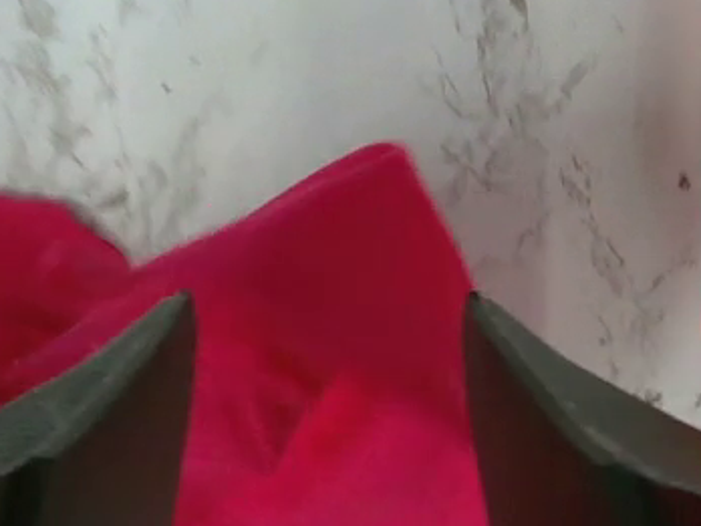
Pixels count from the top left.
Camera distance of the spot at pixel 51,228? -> About 0.441 meters.
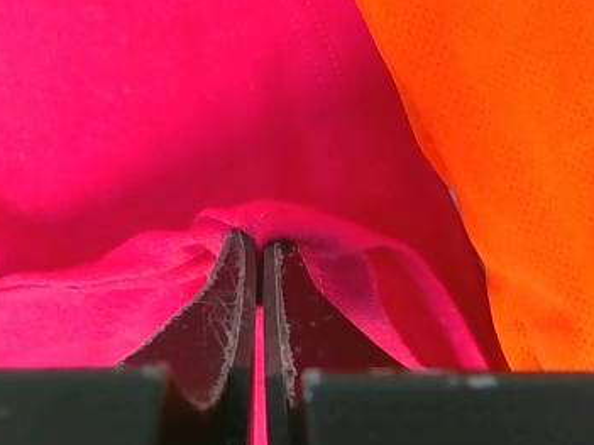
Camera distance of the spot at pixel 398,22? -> About 0.132 meters.
